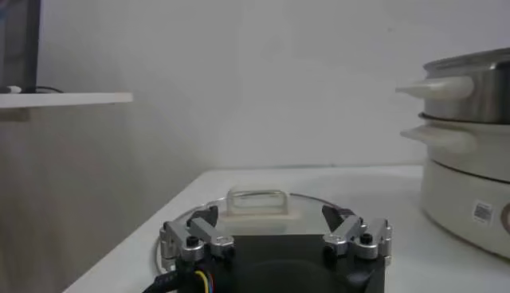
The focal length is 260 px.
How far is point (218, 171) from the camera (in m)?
0.723
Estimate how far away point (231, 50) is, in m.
0.659
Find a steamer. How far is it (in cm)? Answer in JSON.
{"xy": [470, 87], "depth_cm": 26.9}
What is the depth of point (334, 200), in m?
0.475
